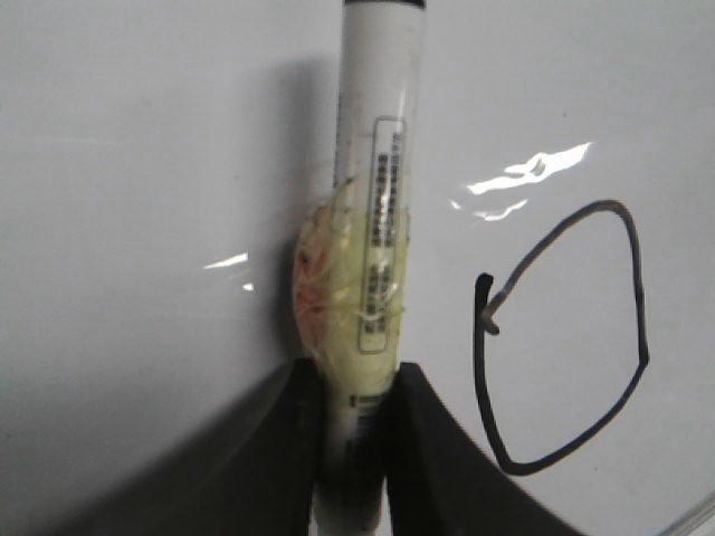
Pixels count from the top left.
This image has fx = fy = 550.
[INFO] point column 12, row 419 distance from viewpoint (inches): 4.2
[INFO] camera depth of the marker at pixel column 375, row 169 (inches): 3.7
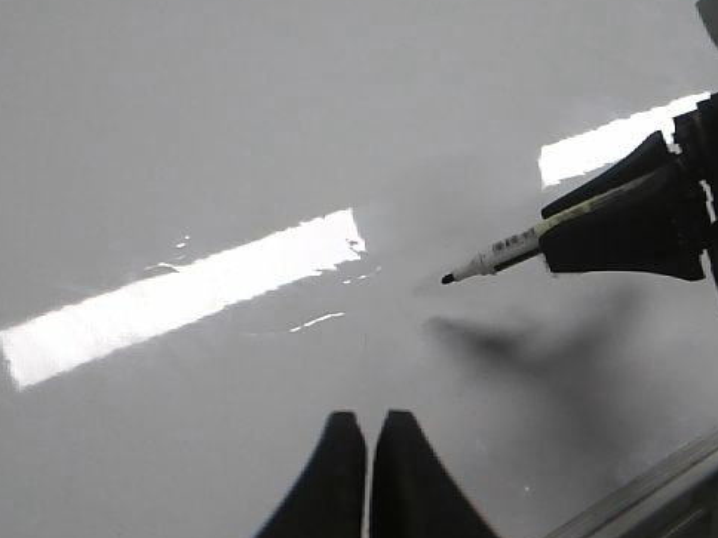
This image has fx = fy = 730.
[INFO] point column 512, row 434 distance from viewpoint (inches): 15.4
[INFO] camera depth of the marker at pixel column 503, row 251 (inches): 14.7
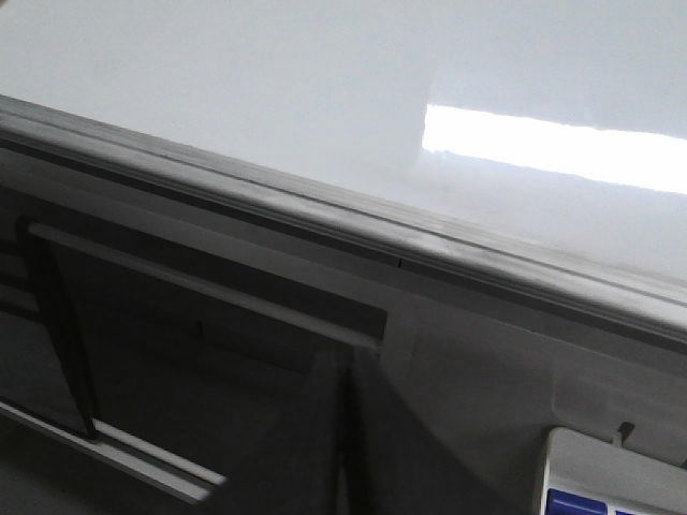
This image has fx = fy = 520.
[INFO] the edge strip at pixel column 354, row 230 distance from viewpoint (inches): 9.2
[INFO] camera depth of point column 497, row 210 (inches): 8.9
